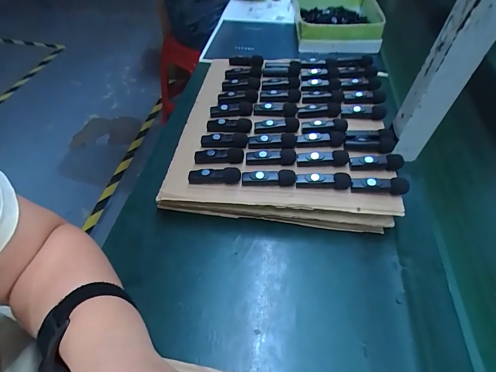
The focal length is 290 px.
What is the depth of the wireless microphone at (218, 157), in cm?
39.0
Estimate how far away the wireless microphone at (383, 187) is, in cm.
34.9
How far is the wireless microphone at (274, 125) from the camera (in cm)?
42.2
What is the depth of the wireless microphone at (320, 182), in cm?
35.5
